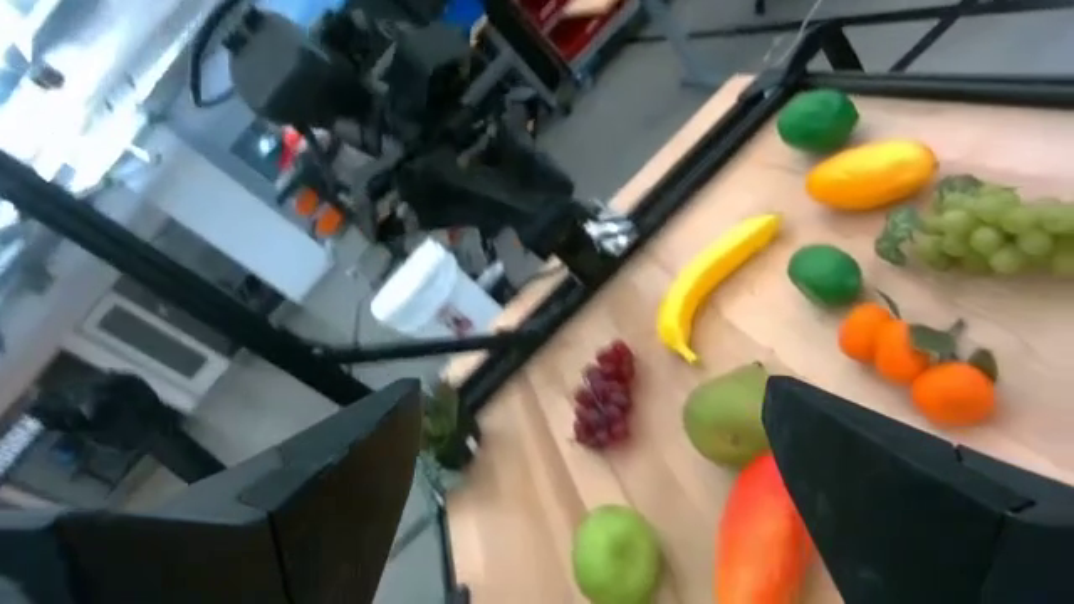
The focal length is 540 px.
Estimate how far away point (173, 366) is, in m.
5.039
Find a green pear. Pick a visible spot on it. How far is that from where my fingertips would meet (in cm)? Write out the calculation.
Where the fingertips would meet: at (591, 397), depth ≈ 10.9 cm
Green pear: at (722, 411), depth ≈ 41.1 cm
Forward = object depth - fingertip depth = 41.1 - 10.9 = 30.2 cm
Right of the fingertips ≈ 12.9 cm
Down from the fingertips ≈ 6.2 cm
Straight-line distance = √(forward² + right² + down²) = √(30.2² + 12.9² + 6.2²) = 33.4 cm
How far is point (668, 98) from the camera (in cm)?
311.9
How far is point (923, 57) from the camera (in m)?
1.853
